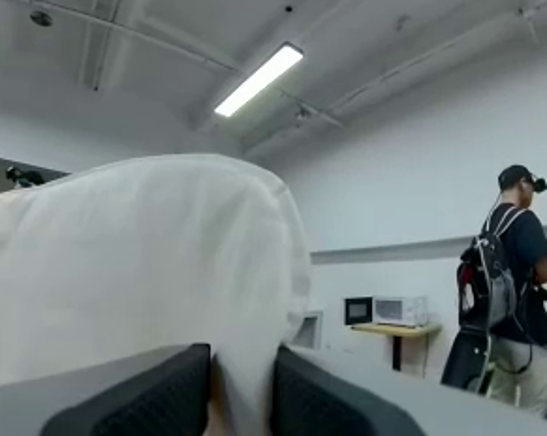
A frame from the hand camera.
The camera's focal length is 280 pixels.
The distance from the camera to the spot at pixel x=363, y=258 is 3.05 metres.
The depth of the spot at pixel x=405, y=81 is 2.61 metres.
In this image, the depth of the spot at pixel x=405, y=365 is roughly 2.44 metres.
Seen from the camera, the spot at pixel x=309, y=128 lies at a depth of 3.68 metres.
